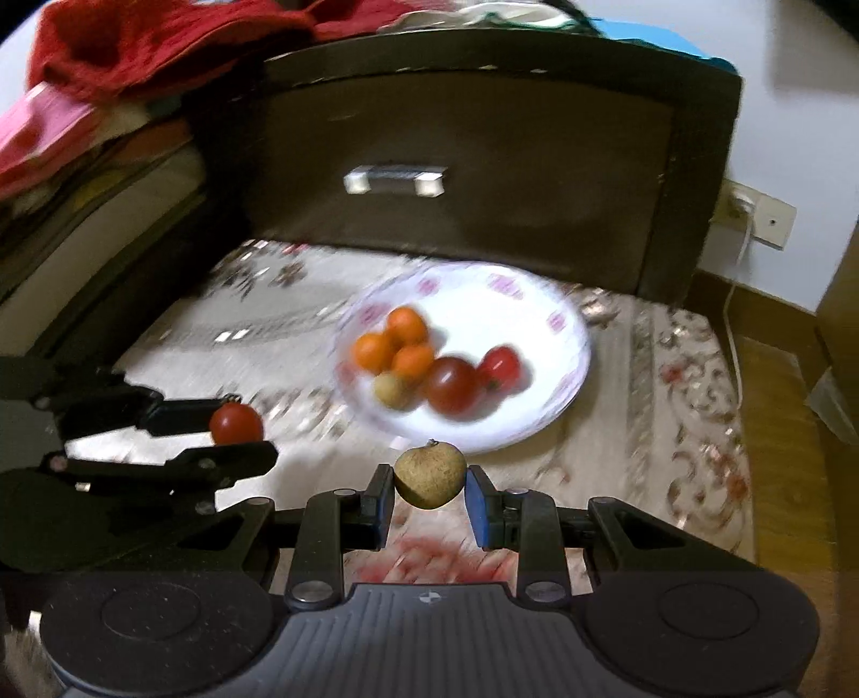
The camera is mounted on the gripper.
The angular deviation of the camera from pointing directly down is 44°.
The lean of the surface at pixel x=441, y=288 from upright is 52°.
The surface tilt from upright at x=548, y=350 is 57°.
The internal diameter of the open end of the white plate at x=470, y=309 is 16.5 centimetres.
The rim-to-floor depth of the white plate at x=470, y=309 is 2.8 centimetres.
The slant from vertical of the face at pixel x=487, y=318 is 78°.
